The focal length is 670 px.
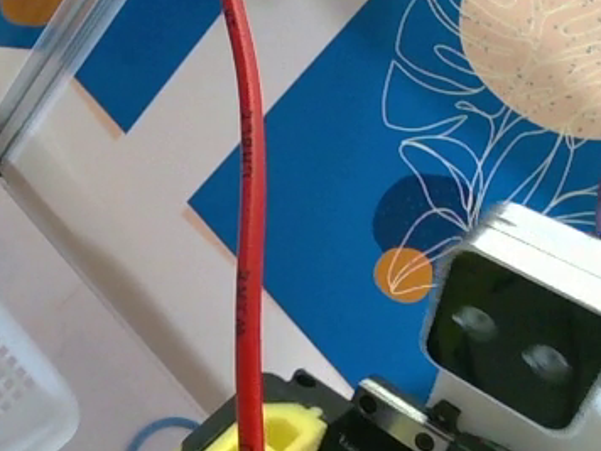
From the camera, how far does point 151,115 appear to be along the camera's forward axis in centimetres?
77.6

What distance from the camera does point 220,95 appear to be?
2.449 feet

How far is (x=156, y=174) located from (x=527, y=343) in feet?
2.22

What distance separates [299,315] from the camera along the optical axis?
2.486 feet

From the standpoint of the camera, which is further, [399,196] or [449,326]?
[399,196]

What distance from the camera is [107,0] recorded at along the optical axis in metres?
0.76

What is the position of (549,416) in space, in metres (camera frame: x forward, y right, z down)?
(0.160, 0.059, 0.046)

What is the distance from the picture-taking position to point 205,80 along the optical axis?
749 millimetres

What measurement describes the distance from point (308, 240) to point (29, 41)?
1.277 ft

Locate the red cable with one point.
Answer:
(247, 303)

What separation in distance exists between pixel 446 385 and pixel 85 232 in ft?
2.30

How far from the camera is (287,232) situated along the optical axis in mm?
747

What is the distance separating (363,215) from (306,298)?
0.378 ft

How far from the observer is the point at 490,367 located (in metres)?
0.16

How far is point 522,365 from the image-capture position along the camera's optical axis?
15.8cm

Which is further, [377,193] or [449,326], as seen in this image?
[377,193]

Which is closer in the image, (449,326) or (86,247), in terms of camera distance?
(449,326)

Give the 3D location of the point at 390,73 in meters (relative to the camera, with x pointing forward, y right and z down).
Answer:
(0.689, 0.089, -0.151)
